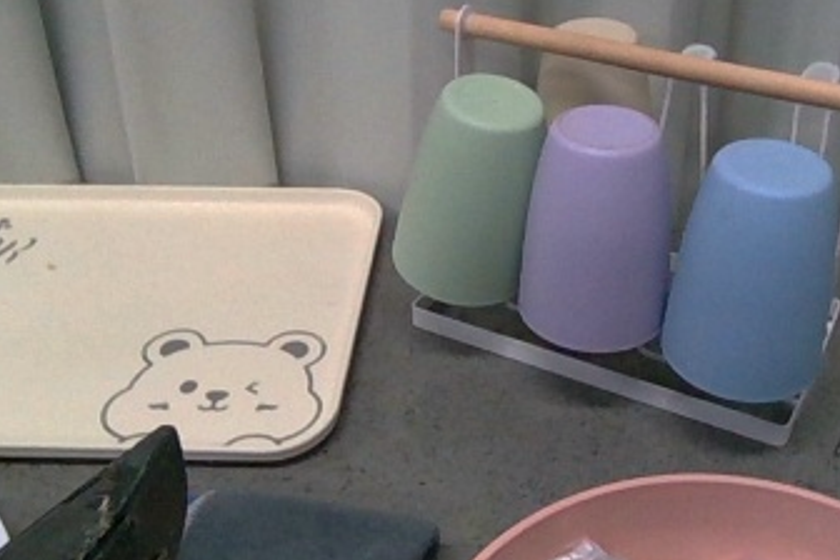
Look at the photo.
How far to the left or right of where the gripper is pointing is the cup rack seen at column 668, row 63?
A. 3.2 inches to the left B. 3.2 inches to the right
B. 3.2 inches to the right
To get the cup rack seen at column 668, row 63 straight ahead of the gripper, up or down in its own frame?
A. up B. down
B. down
